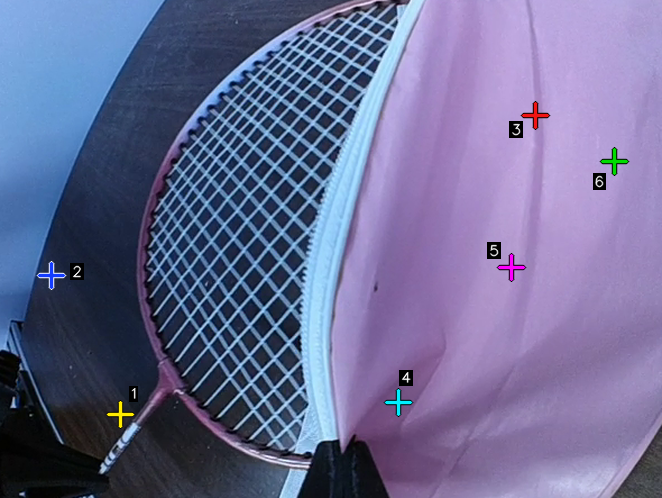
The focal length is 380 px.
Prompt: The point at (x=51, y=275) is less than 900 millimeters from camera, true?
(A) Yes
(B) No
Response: A

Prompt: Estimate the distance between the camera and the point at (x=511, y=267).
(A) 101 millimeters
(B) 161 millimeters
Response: B

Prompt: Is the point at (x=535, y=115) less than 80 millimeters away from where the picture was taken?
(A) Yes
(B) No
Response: B

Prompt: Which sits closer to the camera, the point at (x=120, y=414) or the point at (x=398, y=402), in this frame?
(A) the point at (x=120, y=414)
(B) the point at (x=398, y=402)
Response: B

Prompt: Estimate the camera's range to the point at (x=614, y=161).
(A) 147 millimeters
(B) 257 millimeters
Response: A

